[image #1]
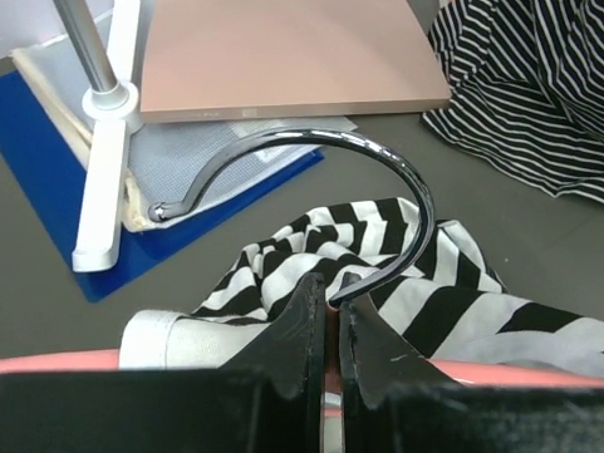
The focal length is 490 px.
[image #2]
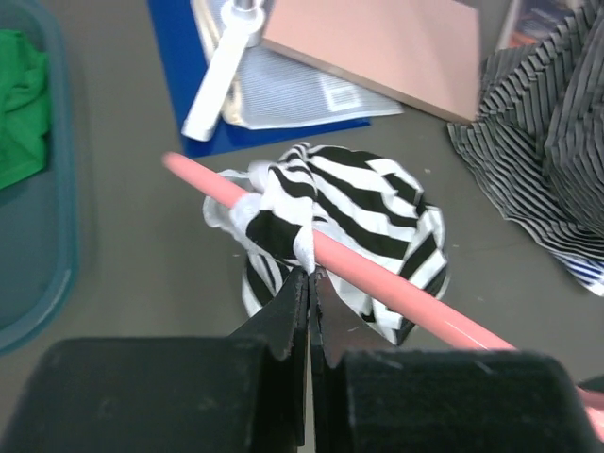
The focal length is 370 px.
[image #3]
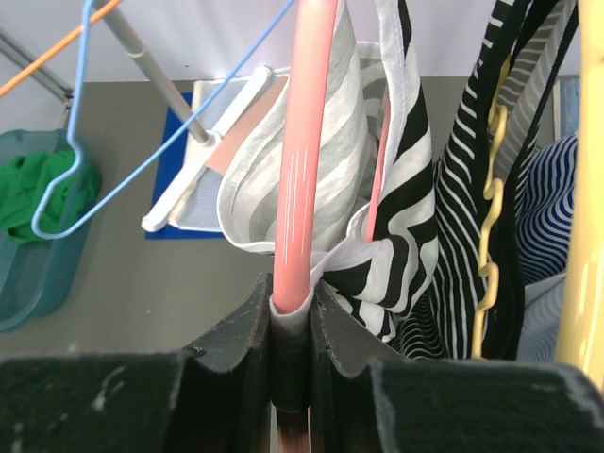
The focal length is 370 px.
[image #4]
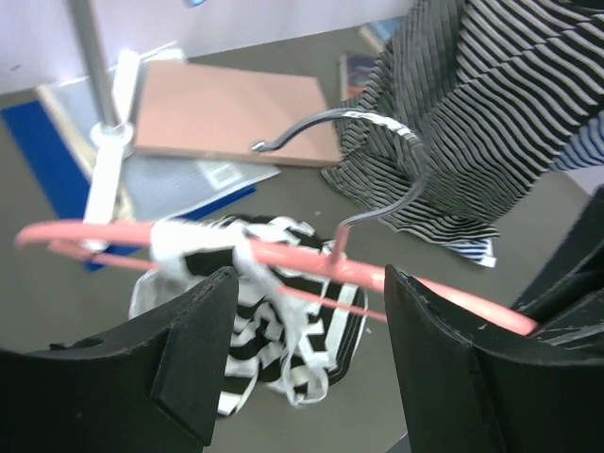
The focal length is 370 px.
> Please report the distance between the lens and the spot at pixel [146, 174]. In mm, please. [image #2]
426 mm
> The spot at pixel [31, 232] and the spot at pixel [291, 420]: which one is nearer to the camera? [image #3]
the spot at pixel [291, 420]
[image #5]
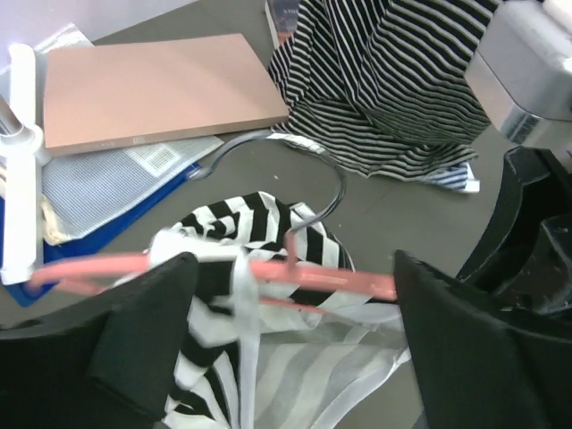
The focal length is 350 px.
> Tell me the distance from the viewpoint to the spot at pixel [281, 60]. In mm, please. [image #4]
737 mm
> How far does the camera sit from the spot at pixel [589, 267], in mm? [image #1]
413 mm
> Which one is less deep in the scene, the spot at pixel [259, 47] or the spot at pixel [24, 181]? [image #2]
the spot at pixel [24, 181]
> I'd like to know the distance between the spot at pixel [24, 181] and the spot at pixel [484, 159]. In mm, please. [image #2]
568 mm
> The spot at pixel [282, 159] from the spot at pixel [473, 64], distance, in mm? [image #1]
206 mm
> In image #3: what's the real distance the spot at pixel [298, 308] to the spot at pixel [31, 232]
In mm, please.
768 mm
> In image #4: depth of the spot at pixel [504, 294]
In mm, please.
549 mm
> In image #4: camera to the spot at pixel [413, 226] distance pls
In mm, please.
564 mm
